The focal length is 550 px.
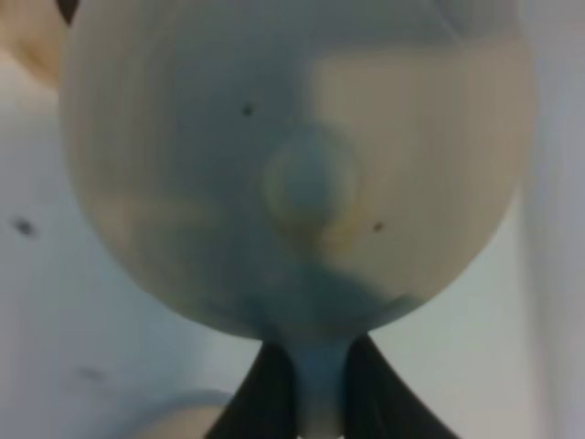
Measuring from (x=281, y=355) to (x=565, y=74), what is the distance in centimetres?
44.8

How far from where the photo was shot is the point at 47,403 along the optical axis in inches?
9.38

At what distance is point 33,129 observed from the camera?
0.22 metres

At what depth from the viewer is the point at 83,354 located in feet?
0.80

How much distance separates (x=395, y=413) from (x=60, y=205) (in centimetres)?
18.5

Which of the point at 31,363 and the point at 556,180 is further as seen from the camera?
the point at 556,180

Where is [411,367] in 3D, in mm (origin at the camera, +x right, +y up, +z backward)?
(84, -100, -384)

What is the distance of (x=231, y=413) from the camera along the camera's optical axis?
0.09 m

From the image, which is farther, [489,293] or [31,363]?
[489,293]

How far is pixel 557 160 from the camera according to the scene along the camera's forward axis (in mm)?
476

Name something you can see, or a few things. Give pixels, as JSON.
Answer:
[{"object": "brown teapot", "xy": [302, 175]}]

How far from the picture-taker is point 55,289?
23.3 cm

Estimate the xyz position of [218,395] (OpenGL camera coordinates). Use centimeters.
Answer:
(-3.7, -9.0, -28.8)

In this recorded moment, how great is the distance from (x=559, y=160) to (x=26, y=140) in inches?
16.72

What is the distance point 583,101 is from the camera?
48.6cm

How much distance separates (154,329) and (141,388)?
28 mm

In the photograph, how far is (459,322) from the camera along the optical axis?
41.3 cm

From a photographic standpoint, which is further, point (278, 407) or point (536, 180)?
point (536, 180)
